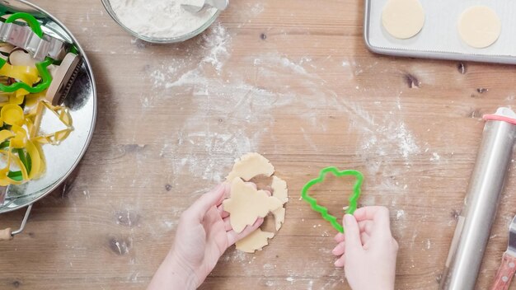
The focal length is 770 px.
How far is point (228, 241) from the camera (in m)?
1.18
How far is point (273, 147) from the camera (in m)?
1.20
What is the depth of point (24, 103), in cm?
117.4
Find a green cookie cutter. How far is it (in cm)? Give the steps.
Pixel: (325, 209)
Opposite edges: (313, 209), (360, 172)
Size in the image = √((360 - 313)² + (209 - 172)²) = 60 px
Actual size ≈ 9.1 cm
Depth = focal length × actual size / size in the image = 770 × 9.1 / 60 = 116.8 cm
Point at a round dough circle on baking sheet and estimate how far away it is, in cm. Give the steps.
Pixel: (479, 26)
Opposite edges: (459, 19), (499, 33)
Size in the image = √((499 - 459)² + (33 - 19)²) = 42 px
Actual size ≈ 6.6 cm
Depth = focal length × actual size / size in the image = 770 × 6.6 / 42 = 121.0 cm
